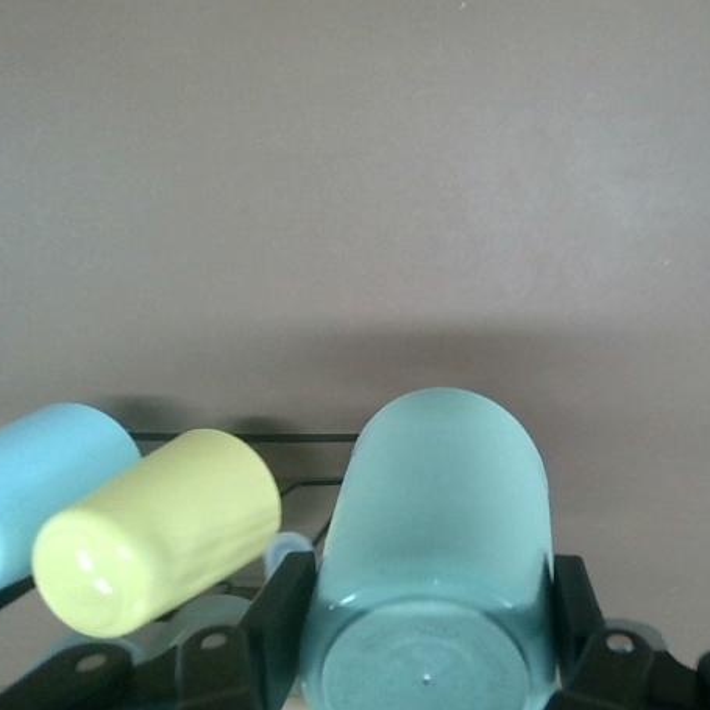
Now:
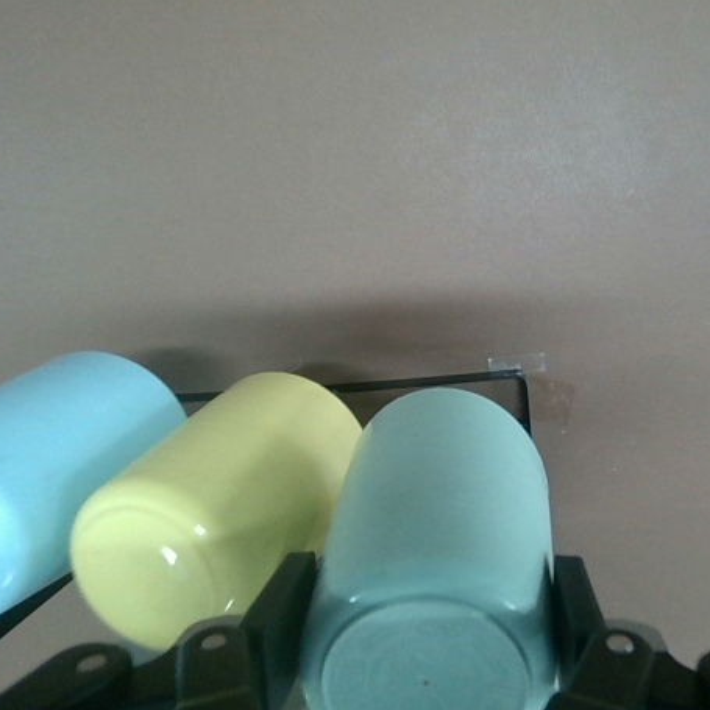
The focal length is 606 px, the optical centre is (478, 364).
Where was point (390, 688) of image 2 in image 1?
moved
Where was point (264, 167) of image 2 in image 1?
[234, 260]
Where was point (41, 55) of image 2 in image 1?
[70, 167]
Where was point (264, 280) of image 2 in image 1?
[229, 347]
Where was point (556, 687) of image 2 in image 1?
moved
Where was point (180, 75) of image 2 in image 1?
[173, 186]
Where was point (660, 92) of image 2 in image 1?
[552, 218]
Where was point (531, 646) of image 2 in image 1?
moved
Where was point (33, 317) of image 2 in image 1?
[46, 365]
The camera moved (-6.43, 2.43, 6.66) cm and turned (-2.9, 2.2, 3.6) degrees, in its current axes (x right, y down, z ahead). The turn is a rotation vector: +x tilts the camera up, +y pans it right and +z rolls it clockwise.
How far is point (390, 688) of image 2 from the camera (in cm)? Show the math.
Match in image 1: it moved, so can't triangulate
Depth ≈ 12.9 cm
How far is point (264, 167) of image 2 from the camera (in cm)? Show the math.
Match in image 1: (234, 260)
Lens distortion: small
Corrected for the turn = (234, 260) rotated by (2.9, -2.2, -3.6) degrees = (197, 243)
Shift in y = 243 - 167 = 76 px
Pixels from centre = 243 - 364 = -121 px
Depth = (focal length × move down - pixels from centre × move ahead) / shift = (606 × 2.43 - (-121) × 6.66) / 76 = (1472.58 - (-805.86)) / 76 = 2278.44 / 76 = 30.0 cm
